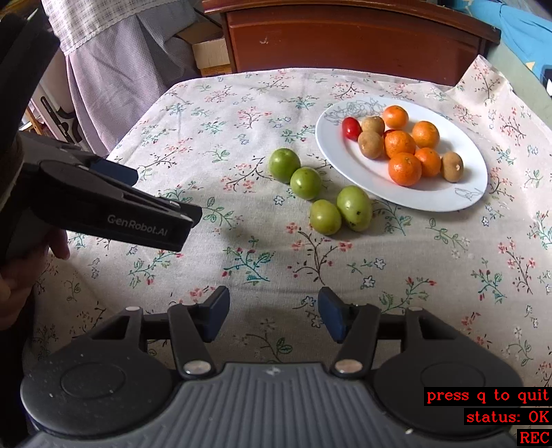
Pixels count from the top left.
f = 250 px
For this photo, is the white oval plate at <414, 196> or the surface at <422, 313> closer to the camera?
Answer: The surface at <422, 313> is the nearer one.
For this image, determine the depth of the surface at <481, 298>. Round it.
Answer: I'd estimate 15 cm.
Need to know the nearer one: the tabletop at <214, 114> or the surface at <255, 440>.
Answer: The surface at <255, 440>.
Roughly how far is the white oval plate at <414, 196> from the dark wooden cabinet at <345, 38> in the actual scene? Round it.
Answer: The distance is about 30 cm.
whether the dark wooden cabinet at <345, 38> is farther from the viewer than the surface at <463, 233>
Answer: Yes.
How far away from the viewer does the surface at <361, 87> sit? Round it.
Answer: Estimated at 33 cm.
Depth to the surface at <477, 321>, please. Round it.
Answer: I'd estimate 14 cm.
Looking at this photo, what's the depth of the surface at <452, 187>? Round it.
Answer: It's 20 cm away.
